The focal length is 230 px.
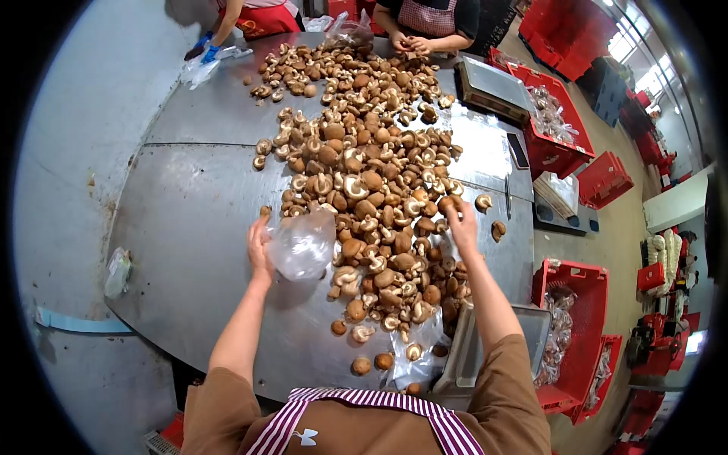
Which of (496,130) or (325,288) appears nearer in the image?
(325,288)

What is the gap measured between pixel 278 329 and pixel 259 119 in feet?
2.433

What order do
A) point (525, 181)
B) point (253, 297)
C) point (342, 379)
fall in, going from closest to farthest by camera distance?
point (253, 297)
point (342, 379)
point (525, 181)

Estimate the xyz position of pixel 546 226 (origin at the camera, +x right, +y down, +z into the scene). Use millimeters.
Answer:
(1525, -1, 1578)

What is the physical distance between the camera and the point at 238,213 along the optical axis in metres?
0.642

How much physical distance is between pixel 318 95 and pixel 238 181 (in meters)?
0.441

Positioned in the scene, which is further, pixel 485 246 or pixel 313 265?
pixel 485 246

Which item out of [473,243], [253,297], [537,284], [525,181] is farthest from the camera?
[525,181]

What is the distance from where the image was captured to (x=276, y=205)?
2.167 ft

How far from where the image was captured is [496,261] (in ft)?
2.220

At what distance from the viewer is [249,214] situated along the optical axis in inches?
25.39

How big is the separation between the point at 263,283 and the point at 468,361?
54.7cm

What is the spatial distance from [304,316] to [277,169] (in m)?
0.454

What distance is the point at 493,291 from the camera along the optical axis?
1.378 ft

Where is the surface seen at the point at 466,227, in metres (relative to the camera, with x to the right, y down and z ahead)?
(0.228, 0.002, 0.514)

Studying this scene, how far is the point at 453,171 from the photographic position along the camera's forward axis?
749 mm

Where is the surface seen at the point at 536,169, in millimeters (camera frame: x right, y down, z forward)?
(923, -315, 1016)

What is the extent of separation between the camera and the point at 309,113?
0.756 meters

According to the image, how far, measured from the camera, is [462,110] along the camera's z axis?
81.8cm

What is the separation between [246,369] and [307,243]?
282 mm

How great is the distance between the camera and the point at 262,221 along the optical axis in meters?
0.519

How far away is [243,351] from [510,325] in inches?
19.80

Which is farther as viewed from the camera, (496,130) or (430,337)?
(496,130)
